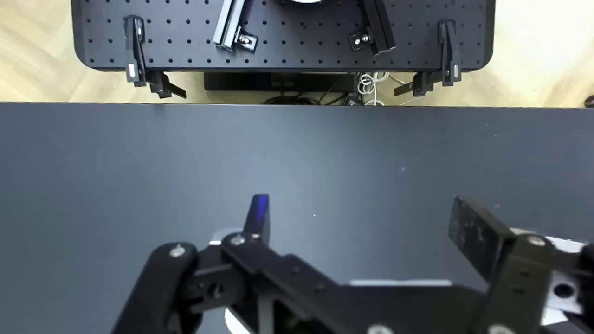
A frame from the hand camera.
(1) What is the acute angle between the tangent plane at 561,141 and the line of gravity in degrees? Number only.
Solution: 90
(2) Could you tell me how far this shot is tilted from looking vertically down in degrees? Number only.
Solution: 8
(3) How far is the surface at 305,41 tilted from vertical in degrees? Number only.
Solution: 89
